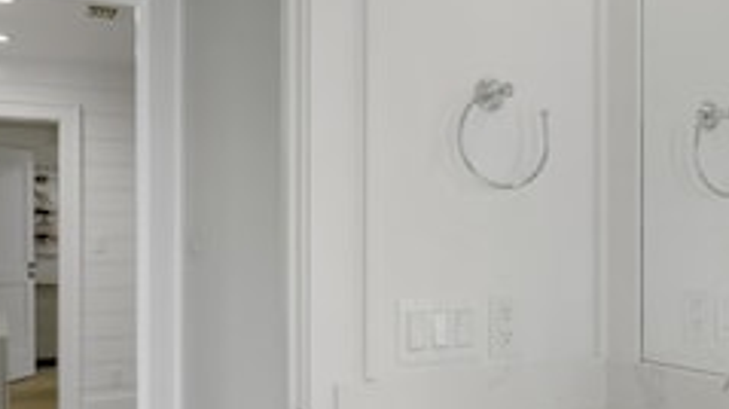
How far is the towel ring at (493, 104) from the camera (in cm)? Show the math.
Opposite edges: (502, 79), (502, 191)
True span ≈ 20.1 cm
Apparent span = 191 - 79 = 112 px
Focal length ≈ 880 px
Distance = focal length * true span / apparent span = 880 * 20.1 / 112 = 157.9 cm
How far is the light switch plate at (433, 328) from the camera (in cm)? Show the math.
Opposite edges: (398, 331), (479, 331)
True span ≈ 14.0 cm
Apparent span = 479 - 398 = 81 px
Distance = focal length * true span / apparent span = 880 * 14.0 / 81 = 152.1 cm
